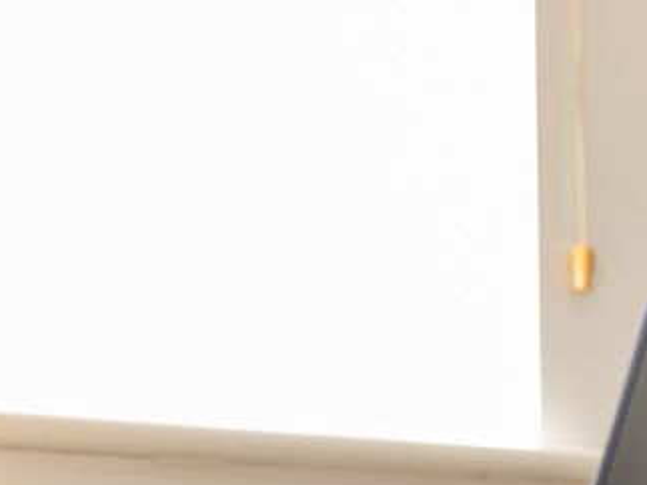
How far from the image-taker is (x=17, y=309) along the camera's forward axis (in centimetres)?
238

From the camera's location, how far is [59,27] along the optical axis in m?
2.45

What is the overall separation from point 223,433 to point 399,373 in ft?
1.27

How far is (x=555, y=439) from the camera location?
104 inches

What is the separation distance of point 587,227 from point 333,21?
39 cm

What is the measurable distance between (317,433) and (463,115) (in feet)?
1.76

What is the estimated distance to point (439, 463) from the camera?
2488 mm

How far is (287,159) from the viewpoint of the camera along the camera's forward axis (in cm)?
262

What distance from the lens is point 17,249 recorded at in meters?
2.39

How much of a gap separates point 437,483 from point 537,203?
0.39 metres

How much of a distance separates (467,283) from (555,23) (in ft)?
1.09

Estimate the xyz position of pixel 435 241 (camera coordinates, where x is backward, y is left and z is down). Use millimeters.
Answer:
(-2707, -133, -1)

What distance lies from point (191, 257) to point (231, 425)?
26 centimetres

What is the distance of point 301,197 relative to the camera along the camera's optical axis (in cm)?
262

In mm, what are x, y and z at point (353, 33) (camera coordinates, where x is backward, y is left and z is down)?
(-2693, -34, -252)

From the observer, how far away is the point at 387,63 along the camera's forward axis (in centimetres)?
271

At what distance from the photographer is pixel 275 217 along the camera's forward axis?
102 inches

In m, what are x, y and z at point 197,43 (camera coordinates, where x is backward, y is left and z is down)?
(-2.56, 0.15, -0.23)
